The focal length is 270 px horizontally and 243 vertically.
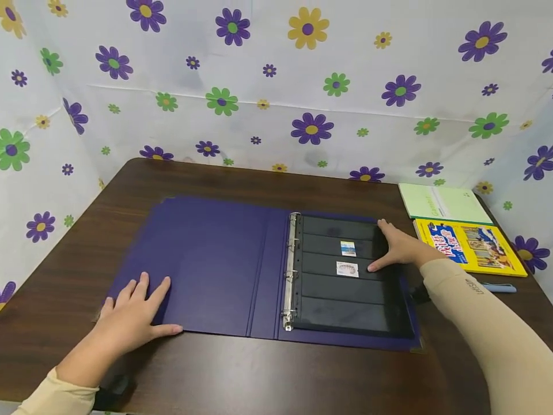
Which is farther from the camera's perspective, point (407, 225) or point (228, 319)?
point (407, 225)

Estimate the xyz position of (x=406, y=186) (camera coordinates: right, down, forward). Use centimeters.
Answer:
(36.4, -6.6, 74.6)

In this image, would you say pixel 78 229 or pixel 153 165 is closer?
pixel 78 229

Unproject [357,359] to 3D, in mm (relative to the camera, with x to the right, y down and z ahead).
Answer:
(133, 276, 435)

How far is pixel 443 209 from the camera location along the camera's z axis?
0.699 m

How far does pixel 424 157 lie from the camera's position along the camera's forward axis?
67.8 cm

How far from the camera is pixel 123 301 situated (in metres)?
0.422

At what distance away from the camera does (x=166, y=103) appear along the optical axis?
2.012 feet

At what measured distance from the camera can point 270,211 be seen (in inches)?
25.33

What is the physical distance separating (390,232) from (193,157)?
0.550 meters

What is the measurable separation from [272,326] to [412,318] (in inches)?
9.94

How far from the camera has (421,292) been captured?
48.3cm

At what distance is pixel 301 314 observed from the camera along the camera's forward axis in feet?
1.537

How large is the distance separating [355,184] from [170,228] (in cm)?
50.9

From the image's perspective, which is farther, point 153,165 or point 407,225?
point 153,165

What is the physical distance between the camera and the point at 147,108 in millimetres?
640

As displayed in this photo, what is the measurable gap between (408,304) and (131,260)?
1.765ft

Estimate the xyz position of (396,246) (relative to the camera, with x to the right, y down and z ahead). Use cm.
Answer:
(23.6, 8.5, 52.3)

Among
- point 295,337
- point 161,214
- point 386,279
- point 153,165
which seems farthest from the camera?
point 153,165

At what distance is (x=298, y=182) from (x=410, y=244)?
34.5cm

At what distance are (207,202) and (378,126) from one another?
443mm

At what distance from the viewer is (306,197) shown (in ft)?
2.287

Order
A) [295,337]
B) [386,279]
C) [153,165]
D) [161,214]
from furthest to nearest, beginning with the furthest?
[153,165] → [161,214] → [386,279] → [295,337]
